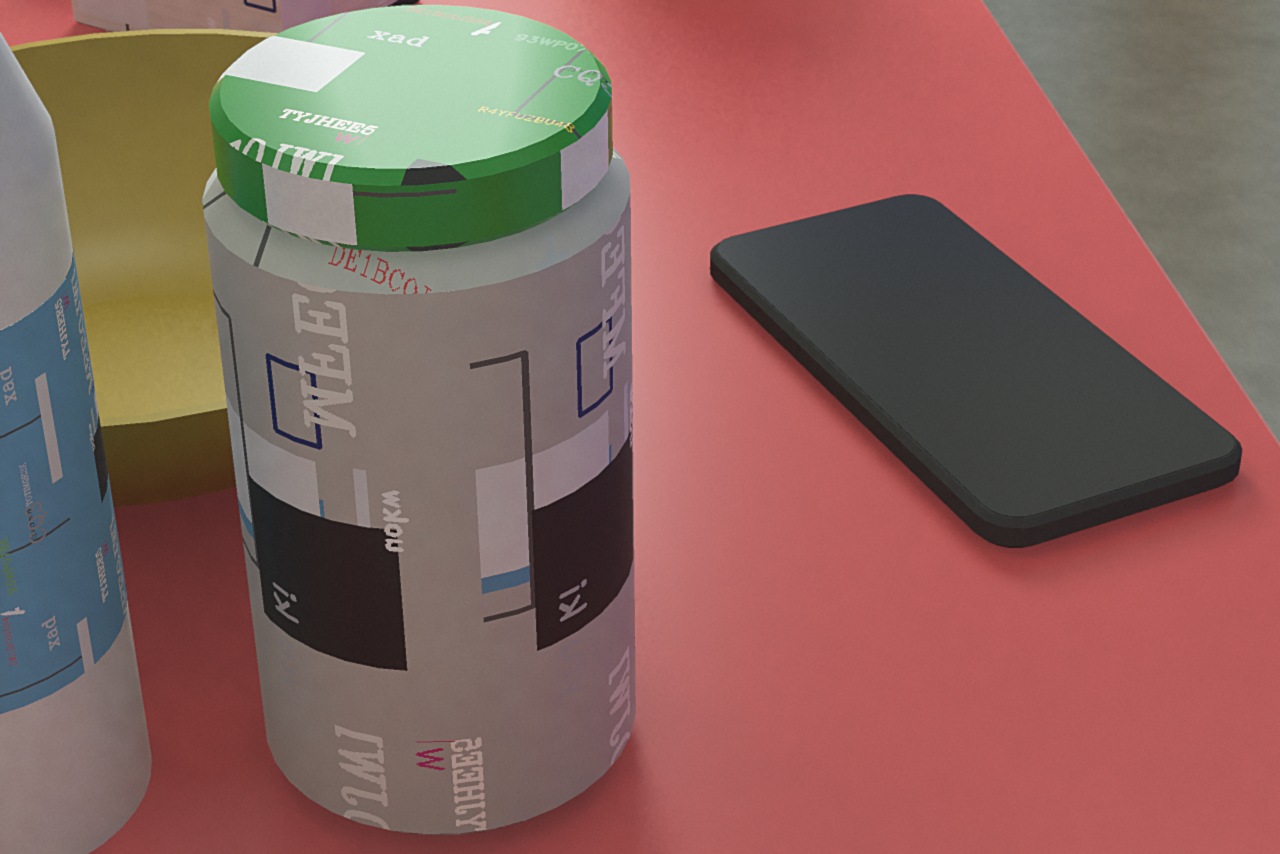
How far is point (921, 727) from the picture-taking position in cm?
48.7

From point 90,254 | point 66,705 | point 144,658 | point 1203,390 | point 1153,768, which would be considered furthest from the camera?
point 90,254

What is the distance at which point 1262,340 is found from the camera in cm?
218.7

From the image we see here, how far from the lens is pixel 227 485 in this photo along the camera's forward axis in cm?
52.6

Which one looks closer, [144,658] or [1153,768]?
[1153,768]

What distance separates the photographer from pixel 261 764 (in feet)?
1.571

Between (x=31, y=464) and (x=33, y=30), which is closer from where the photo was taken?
(x=31, y=464)

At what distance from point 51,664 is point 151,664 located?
2.90 inches

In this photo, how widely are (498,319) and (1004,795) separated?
0.149 metres

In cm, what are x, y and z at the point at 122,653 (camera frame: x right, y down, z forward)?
(-9.7, 4.2, 45.2)

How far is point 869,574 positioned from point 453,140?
0.179m

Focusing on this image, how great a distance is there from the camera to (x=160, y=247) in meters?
0.637

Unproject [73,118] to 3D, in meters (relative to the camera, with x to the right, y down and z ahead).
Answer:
(-0.150, -0.082, 0.643)

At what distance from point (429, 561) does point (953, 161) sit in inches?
12.55

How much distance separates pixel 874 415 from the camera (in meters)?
0.570

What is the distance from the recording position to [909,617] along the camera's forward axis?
517 mm

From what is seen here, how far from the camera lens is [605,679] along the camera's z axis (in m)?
0.455

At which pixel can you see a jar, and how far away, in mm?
(430, 409), 401 mm
